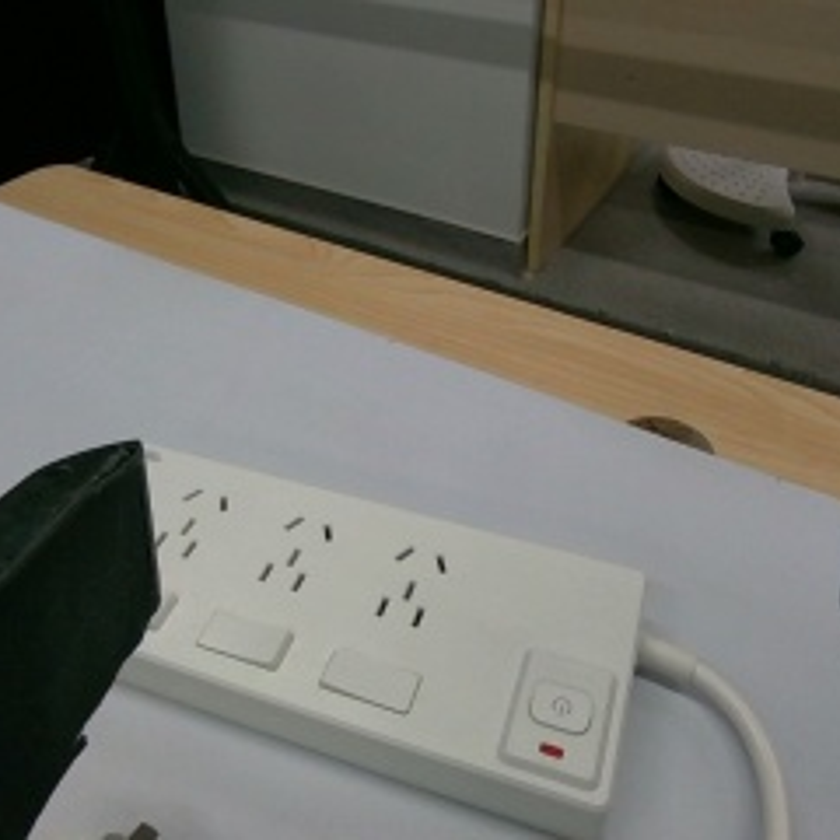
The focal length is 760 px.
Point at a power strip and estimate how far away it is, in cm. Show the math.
Location: (390, 631)
Edges: (344, 757), (407, 513)
Span in the image = sqrt((407 - 344)**2 + (757 - 513)**2) = 252 px
Real span ~ 8.6 cm
Distance from the camera = focal length * real span / span in the image = 760 * 8.6 / 252 = 25.9 cm
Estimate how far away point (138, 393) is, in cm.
37.6
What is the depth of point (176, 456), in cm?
30.8
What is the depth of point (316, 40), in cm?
150.5
